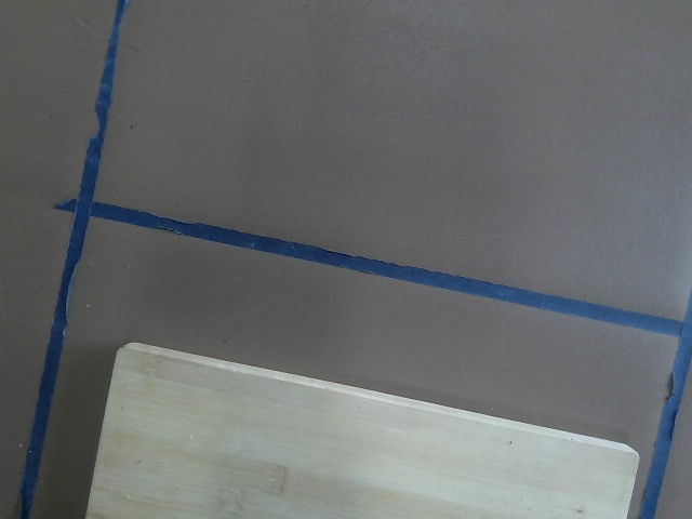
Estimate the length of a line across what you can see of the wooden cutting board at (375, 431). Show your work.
Real span ≈ 28.8 cm
Endpoints: (102, 431), (557, 431)
Span in the image = 557 − 102 = 455 px
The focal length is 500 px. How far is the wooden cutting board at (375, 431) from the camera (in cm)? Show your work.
Depth = focal length × real span ÷ span in the image = 500 × 28.8 ÷ 455 = 31.6 cm
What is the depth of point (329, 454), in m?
0.315
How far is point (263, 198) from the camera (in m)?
0.327
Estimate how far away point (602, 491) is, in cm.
31.4
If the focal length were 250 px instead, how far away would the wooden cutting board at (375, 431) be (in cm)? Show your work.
Depth = focal length × real span ÷ span in the image = 250 × 28.8 ÷ 455 = 15.8 cm
